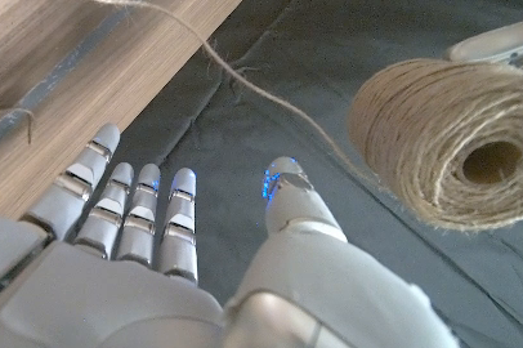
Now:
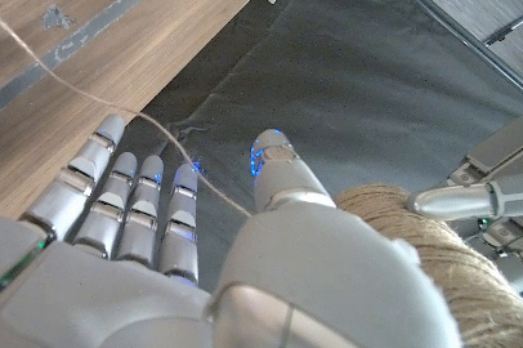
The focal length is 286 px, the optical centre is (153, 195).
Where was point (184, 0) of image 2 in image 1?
out of view
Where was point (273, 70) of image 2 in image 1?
[336, 0]
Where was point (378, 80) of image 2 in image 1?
[464, 2]
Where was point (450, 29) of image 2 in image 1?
out of view
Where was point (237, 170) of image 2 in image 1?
[291, 109]
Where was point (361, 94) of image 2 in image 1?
[440, 21]
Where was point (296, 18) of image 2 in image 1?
out of view
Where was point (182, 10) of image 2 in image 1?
out of view
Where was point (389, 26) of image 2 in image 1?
out of view
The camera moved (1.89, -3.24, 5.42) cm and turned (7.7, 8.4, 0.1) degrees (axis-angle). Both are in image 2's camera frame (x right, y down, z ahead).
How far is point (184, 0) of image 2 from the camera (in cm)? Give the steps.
Same point in image 1: out of view, so can't triangulate
Depth by eye: about 33.9 cm
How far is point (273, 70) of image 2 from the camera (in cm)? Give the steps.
Same point in image 1: (336, 0)
Lens distortion: small, but non-square pixels can throw off triangulation
Depth by eye: about 64.1 cm
